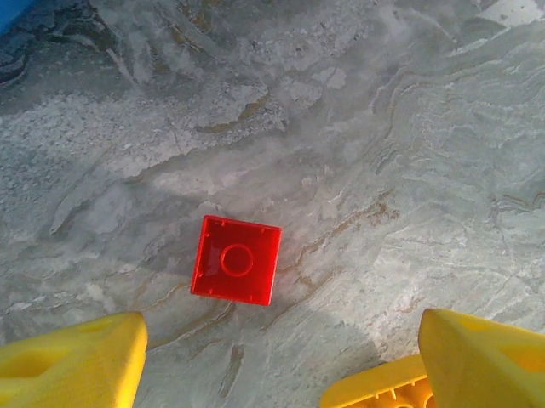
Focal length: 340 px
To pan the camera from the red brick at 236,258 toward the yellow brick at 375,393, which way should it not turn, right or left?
left

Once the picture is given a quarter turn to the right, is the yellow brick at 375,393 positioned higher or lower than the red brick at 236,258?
lower

